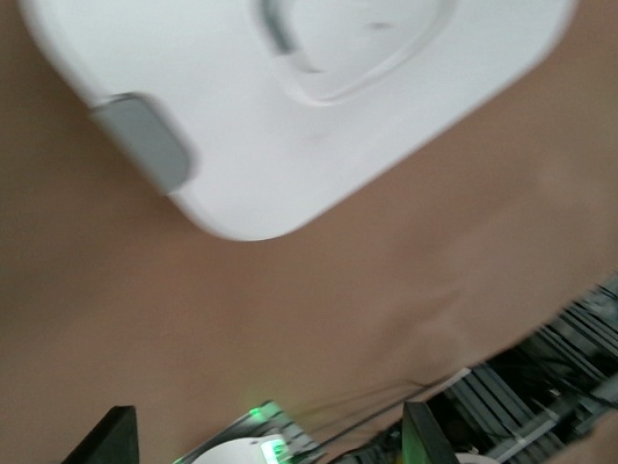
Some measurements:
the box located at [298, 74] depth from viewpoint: 28.8 centimeters
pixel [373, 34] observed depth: 29.4 centimeters
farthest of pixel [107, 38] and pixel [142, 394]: pixel [142, 394]
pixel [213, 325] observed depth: 55.5 centimeters
